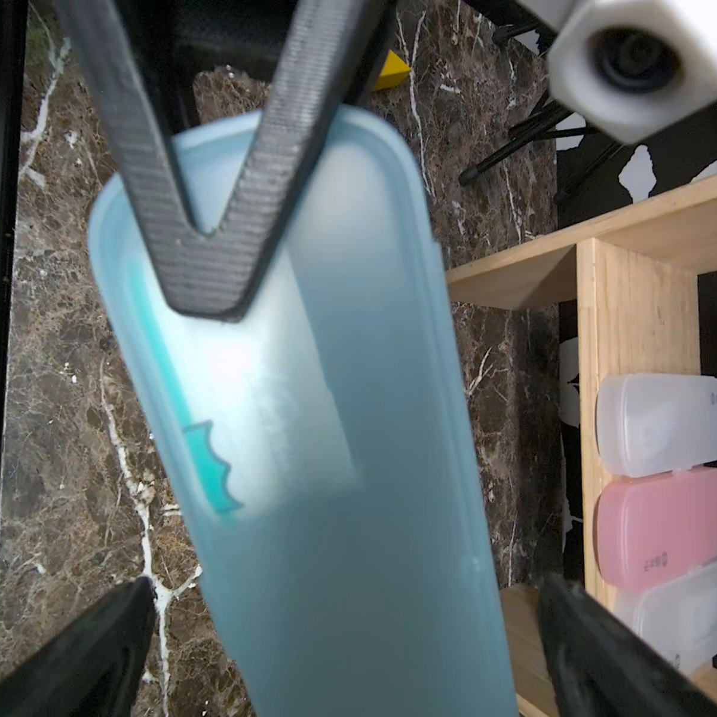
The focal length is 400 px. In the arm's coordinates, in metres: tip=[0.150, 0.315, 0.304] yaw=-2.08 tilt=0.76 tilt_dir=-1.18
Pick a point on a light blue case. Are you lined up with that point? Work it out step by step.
Light blue case: pixel (305, 407)
Where the gripper would land if it went straight down: (168, 464)
Error right in the picture ~ -0.011 m (measured in the arm's xy plane; from this camera angle, the point appears right of the landing spot)
Error up in the picture ~ 0.042 m
Picture right, in the arm's axes = (cos(yaw), sin(yaw)) = (cos(-2.08), sin(-2.08)) = (-0.487, -0.873)
Picture up, in the arm's axes = (-sin(yaw), cos(yaw)) = (0.873, -0.487)
Move = error right * picture right + error up * picture up = -0.011 * (-0.487, -0.873) + 0.042 * (0.873, -0.487) = (0.042, -0.011) m
New position = tip + move = (0.150, 0.315) + (0.042, -0.011) = (0.192, 0.304) m
Distance to move = sqrt(0.042**2 + (-0.011)**2) = 0.043 m
Lined up (within 0.02 m)? 0.043 >= 0.02, so no
